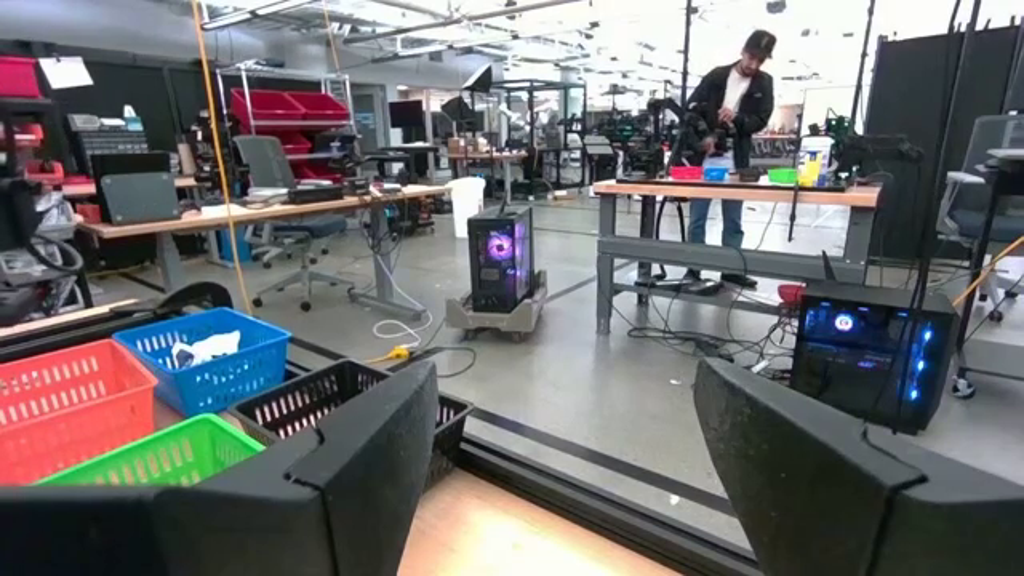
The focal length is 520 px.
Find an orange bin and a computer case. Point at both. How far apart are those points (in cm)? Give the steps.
Orange bin: pixel (76, 391), depth ≈ 49.5 cm
Computer case: pixel (503, 224), depth ≈ 242.2 cm
Offset across the image ≈ 54.8 cm
Depth offset = 242.2 - 49.5 = 192.7 cm
Straight-line distance = sqrt(offset across the image^2 + depth offset^2) = sqrt(54.8^2 + 192.7^2) = 200.3 cm
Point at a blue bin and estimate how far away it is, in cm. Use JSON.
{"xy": [200, 389], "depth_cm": 46.1}
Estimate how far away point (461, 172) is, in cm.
467.2
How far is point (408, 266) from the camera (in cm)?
362.0
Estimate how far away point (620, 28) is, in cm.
445.4
